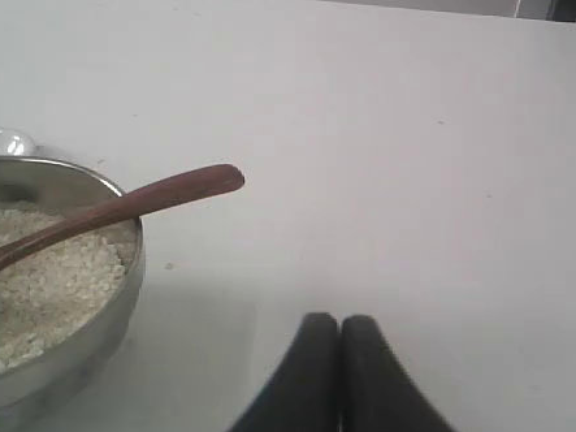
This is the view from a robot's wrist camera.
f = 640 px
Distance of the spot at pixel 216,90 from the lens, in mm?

Roughly 545 mm from the viewpoint.

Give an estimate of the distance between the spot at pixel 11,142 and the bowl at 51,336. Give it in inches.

approx 9.2 in

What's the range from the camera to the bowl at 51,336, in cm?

Close to 27.3 cm.

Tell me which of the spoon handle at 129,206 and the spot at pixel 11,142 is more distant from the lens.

The spot at pixel 11,142, by depth.

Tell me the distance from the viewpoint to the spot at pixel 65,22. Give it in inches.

Roughly 25.3 in.

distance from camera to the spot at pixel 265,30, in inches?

About 25.7 in.

